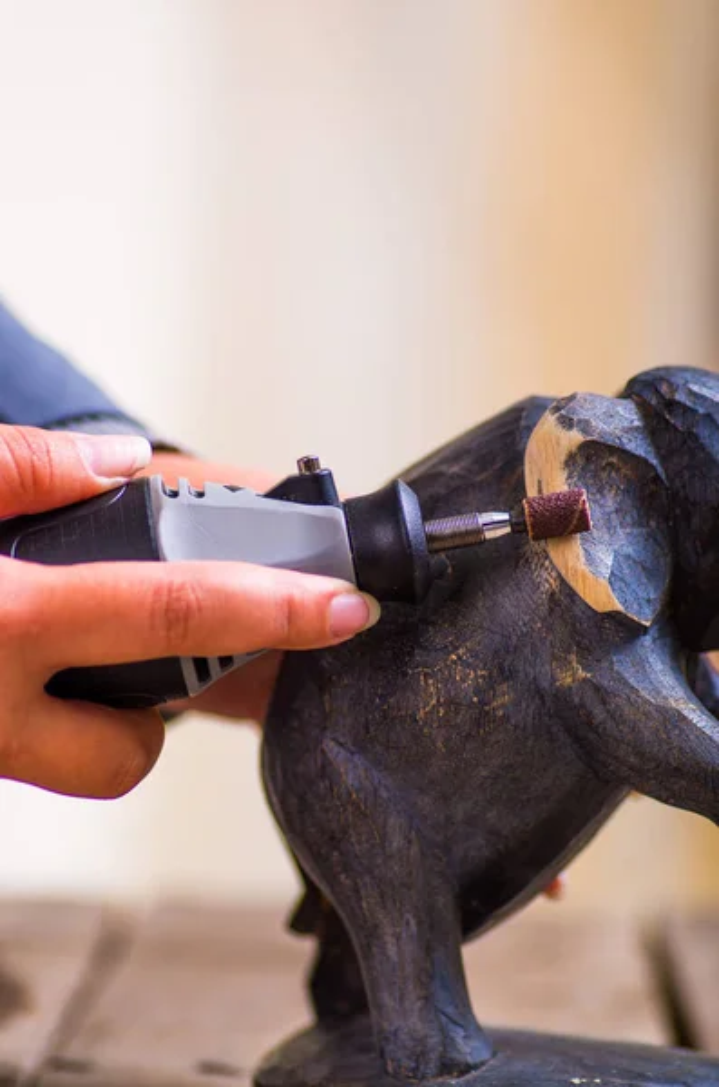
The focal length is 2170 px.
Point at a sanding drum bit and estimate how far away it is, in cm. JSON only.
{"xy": [518, 520], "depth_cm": 43.2}
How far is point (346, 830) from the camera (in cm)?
45.1
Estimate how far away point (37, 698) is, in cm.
42.9
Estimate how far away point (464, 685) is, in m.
0.440
